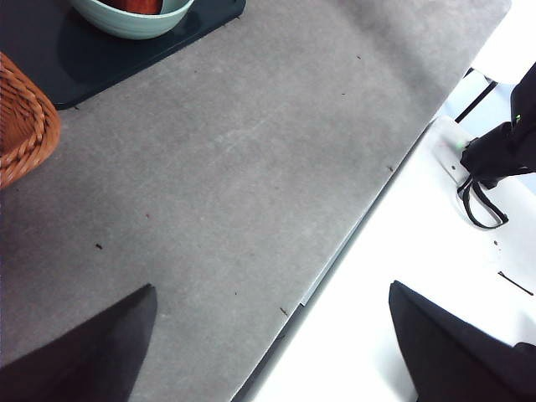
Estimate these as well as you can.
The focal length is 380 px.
What is the distance that the fingertips are from the bowl at (118, 23)? Answer: approx 289 mm
Question for the scene: gripper goes 400 mm ahead in its facing direction — is the wicker basket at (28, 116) still beyond it? Reply YES or NO. Answer: NO
What is the two-direction offset between the gripper axis and the wicker basket? Answer: Approximately 161 mm to the left and 36 mm up.
